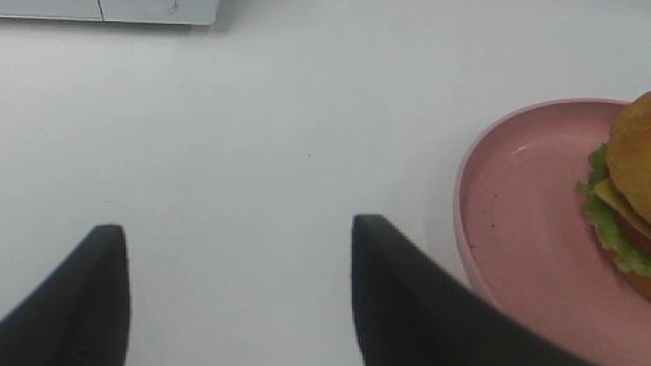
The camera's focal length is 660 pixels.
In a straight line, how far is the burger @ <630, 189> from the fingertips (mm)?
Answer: 313 mm
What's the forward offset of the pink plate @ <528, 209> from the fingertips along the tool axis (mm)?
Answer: 253 mm
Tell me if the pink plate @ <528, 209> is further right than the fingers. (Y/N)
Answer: Y
